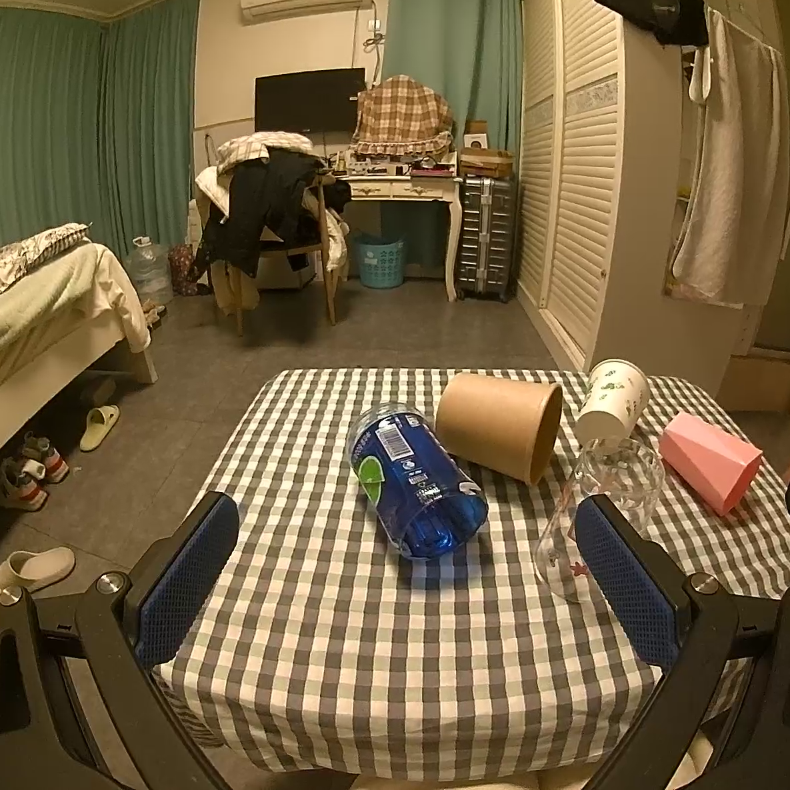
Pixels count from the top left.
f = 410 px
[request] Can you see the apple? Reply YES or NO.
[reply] NO
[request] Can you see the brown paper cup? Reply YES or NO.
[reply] YES
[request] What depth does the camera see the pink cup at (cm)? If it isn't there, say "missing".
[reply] From where the picture was taken, the pink cup is about 27.2 cm away.
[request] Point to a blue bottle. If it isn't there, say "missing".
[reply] 415,484
